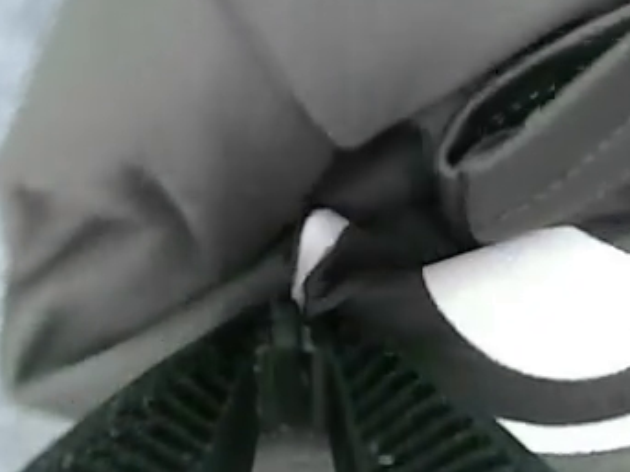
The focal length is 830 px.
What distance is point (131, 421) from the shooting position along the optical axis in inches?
3.85

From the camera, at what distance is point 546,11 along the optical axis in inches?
3.77

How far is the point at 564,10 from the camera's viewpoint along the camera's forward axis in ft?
0.314

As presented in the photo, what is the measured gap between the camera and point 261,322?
4.70 inches

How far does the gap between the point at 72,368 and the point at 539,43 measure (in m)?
0.082

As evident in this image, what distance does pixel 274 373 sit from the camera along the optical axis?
0.118m

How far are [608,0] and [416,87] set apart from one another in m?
0.025

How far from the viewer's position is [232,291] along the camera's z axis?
0.123 meters

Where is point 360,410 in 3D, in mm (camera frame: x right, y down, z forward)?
(5, 20, 99)

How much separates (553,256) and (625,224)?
0.037ft

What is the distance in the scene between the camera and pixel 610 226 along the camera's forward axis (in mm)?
123

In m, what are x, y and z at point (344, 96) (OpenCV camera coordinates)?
(0.004, -0.017, 0.103)

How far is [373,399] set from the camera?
101mm

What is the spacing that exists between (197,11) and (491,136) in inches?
1.57

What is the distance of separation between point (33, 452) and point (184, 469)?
0.087m

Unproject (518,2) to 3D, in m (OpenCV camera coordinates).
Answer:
(0.024, -0.027, 0.096)

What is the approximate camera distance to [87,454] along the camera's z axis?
0.092 m
